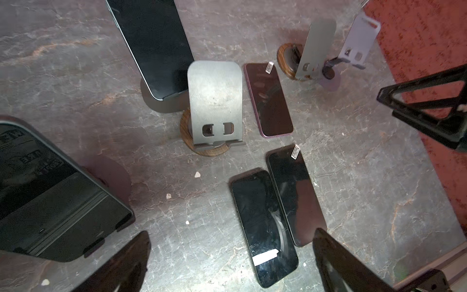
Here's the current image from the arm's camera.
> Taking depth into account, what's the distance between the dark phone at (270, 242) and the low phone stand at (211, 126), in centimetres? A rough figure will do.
19 cm
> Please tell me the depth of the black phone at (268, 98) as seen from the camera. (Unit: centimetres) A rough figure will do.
32 cm
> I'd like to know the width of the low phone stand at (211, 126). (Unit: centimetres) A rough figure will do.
7 cm
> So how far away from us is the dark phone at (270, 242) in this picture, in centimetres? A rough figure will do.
25 cm
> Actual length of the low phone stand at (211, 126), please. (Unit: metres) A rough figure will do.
0.13 m
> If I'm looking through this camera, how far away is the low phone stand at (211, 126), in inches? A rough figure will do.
8 in
